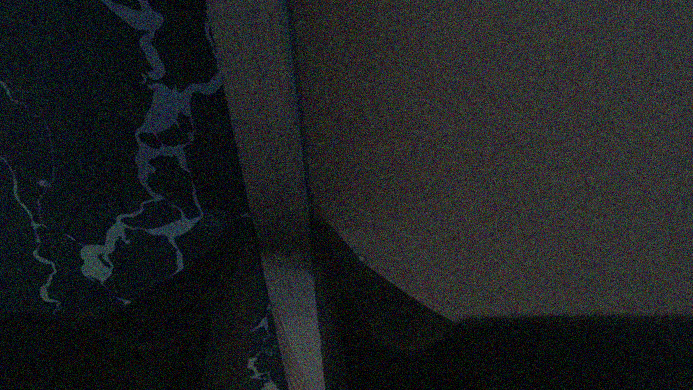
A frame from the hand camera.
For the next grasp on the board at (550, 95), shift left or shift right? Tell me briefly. right
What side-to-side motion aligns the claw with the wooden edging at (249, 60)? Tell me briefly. Something like 0.6cm left.
